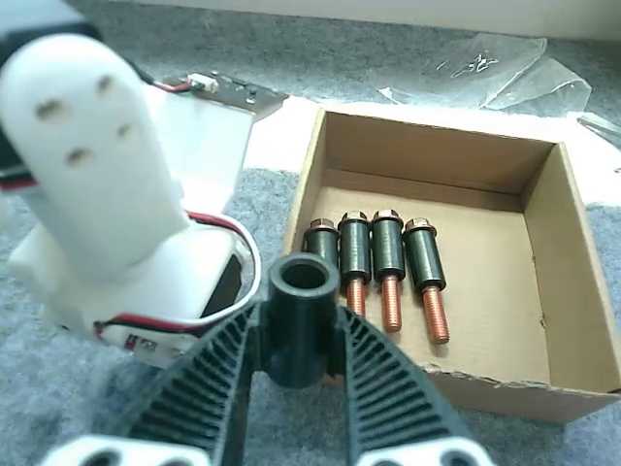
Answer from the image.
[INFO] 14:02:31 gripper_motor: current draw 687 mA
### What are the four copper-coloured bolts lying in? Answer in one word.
Box

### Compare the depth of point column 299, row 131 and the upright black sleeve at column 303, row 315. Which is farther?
point column 299, row 131

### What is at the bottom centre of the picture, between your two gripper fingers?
It is a dark, hollow cylinder that looks like a sleeve.

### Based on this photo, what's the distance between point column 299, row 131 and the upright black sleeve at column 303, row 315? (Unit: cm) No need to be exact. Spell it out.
twenty-five centimetres

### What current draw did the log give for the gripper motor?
The log gave a current draw of 687 mA.

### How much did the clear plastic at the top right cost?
I can't tell what it cost from a photo.

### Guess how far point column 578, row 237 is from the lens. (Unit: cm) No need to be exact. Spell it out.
twenty-three centimetres

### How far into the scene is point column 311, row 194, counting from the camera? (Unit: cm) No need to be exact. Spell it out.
twenty-six centimetres

